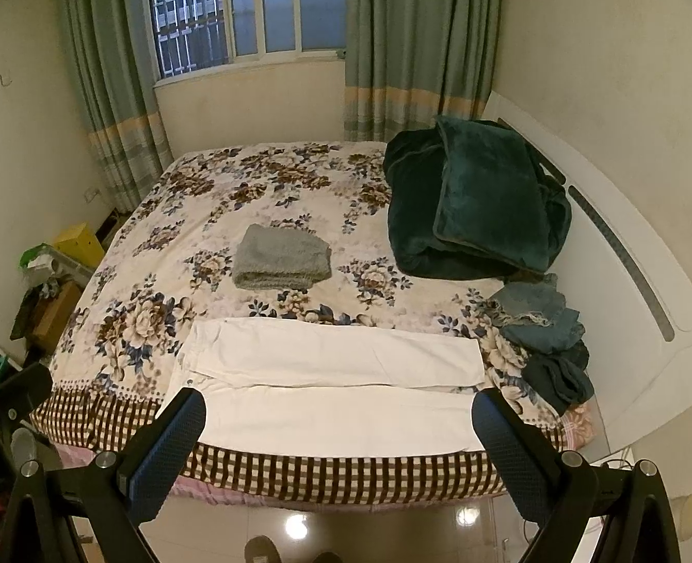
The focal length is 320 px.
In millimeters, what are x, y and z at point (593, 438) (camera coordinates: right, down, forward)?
(759, 458, 655)

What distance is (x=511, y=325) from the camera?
87.3 centimetres

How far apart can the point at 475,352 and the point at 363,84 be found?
61.67 inches

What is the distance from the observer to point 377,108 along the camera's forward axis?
1.721 meters

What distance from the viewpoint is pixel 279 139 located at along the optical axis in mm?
1953

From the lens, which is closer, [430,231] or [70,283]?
[430,231]

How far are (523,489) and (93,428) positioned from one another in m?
1.021

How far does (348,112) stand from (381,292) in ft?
4.335

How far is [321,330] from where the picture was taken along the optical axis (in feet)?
2.958

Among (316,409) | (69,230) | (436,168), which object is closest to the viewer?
(316,409)

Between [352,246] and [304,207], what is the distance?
0.298 metres

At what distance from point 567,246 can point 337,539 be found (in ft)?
4.488

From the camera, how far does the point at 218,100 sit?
1719 millimetres

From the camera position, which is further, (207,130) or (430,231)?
(207,130)

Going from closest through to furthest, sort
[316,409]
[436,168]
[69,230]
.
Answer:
[316,409], [436,168], [69,230]

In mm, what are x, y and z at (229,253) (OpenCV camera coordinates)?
(-423, -104, 1107)

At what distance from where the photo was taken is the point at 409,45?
55.53 inches

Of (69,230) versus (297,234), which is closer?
(297,234)

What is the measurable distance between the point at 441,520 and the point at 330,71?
2310 millimetres

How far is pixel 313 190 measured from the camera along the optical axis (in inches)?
54.20

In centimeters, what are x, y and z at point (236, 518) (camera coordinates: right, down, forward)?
(-40.0, 85.8, 87.0)

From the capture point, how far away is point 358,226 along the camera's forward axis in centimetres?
122.6

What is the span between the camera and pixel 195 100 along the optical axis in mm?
1701
